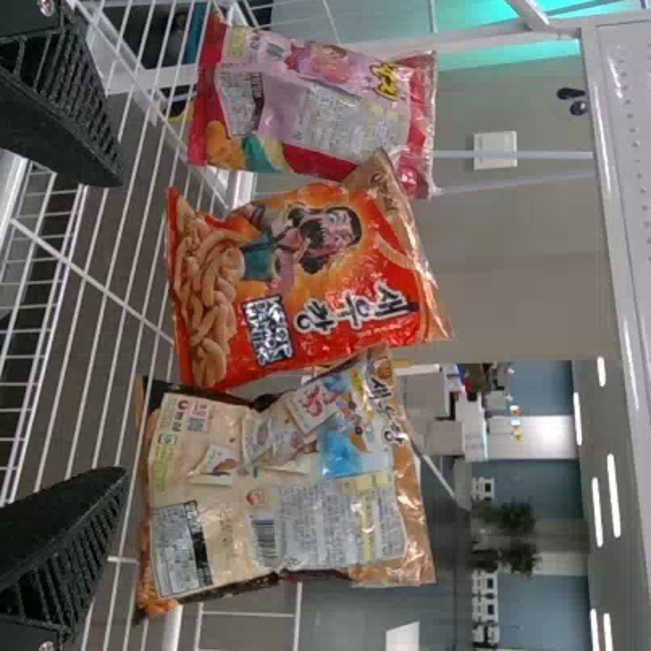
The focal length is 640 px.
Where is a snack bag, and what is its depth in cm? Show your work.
Location: (281, 105)
Edges: (198, 87), (434, 124)
Size in the image = √((434 - 198)² + (124 - 87)²) = 239 px
Actual size ≈ 21.3 cm
Distance from the camera = focal length × actual size / size in the image = 640 × 21.3 / 239 = 57.0 cm
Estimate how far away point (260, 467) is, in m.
0.427
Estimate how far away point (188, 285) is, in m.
0.495
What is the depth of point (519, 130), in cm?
181.7
